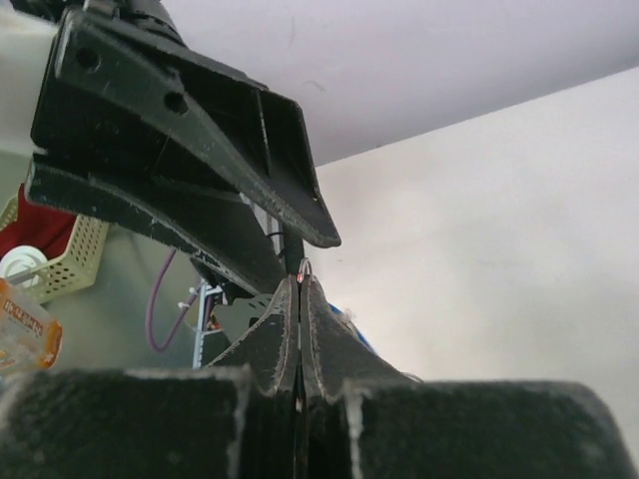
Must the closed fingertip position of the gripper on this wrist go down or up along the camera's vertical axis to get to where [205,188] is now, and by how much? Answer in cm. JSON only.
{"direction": "up", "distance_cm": 4.3}

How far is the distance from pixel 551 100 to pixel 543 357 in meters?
0.466

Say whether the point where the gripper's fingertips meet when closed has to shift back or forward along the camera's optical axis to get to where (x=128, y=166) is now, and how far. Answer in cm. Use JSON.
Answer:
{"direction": "forward", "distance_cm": 4.4}

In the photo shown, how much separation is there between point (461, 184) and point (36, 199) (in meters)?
0.576

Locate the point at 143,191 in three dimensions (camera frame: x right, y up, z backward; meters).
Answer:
(-0.078, 0.021, -0.187)

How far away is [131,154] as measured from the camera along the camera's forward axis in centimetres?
19.2

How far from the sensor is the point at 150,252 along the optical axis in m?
0.740

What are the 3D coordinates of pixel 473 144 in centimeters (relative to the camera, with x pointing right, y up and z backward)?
(24.6, 15.3, -69.6)

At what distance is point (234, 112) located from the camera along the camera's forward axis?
191 mm

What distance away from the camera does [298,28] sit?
0.666 metres

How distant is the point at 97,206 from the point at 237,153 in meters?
0.070

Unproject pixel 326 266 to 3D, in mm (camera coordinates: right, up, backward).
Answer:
(10, -39, -610)

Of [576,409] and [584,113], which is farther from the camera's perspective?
[584,113]

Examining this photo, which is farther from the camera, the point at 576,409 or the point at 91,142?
the point at 91,142

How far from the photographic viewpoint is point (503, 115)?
724mm

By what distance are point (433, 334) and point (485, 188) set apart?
0.248m

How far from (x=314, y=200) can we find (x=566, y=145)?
1.946 ft

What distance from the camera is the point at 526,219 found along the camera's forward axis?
56.7 cm

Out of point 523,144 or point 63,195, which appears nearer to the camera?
point 63,195

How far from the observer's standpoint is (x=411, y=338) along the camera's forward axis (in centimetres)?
50.0

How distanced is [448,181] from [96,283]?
0.606 m

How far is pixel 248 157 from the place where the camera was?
17.1 cm

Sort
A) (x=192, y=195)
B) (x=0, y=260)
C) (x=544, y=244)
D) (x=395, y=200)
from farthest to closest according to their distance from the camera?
(x=0, y=260)
(x=395, y=200)
(x=544, y=244)
(x=192, y=195)

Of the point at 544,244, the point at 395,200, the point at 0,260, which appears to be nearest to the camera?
the point at 544,244

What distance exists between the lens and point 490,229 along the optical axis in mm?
572

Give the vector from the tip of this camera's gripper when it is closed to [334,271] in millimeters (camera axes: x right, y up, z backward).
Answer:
(28, -28, -452)

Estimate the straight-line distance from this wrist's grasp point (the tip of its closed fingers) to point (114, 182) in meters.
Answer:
0.096
